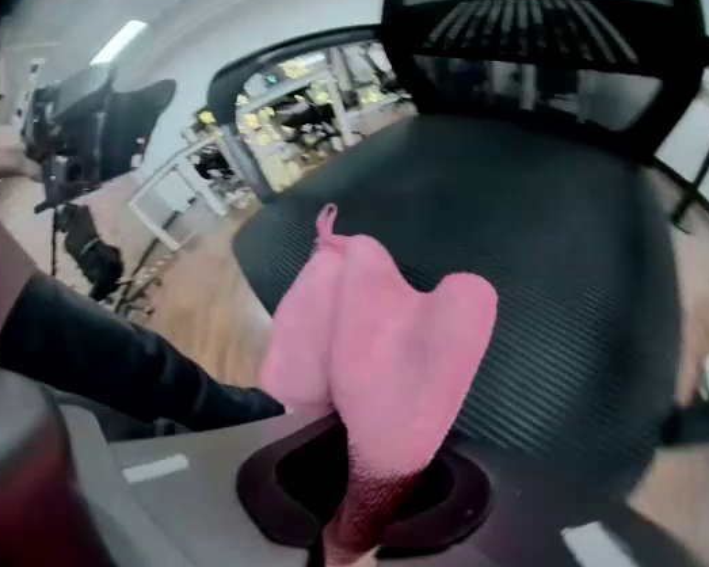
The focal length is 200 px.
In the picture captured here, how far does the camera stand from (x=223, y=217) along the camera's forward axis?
1806 millimetres

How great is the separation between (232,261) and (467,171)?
138.7 centimetres

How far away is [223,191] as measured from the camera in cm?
240.3

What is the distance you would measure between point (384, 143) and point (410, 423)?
35.8 cm

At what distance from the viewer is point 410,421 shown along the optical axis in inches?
2.45

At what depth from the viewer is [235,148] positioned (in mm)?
248

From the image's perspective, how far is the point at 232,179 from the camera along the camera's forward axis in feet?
8.137

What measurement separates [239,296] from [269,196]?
0.853 m

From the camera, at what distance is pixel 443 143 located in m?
0.228

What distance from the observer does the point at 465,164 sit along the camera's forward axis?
0.594 ft

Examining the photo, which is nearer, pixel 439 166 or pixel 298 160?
pixel 439 166

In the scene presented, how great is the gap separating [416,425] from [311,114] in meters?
2.102

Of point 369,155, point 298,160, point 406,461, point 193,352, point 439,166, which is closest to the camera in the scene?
point 406,461

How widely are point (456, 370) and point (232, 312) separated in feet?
3.588

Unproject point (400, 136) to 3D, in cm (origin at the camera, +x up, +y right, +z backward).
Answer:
(23.9, 7.0, -29.1)

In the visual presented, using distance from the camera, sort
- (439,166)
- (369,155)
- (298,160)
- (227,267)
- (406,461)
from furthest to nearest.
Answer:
1. (298,160)
2. (227,267)
3. (369,155)
4. (439,166)
5. (406,461)

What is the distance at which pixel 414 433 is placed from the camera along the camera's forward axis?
0.198ft

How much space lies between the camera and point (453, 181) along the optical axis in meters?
0.170

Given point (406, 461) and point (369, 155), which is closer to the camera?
point (406, 461)

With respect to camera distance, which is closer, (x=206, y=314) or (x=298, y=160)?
(x=206, y=314)

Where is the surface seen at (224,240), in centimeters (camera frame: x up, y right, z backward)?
(34.0, -100.8, -146.6)

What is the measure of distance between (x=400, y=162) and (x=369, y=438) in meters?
0.269

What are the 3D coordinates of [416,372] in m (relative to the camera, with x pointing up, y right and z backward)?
(-0.032, 0.022, -0.067)
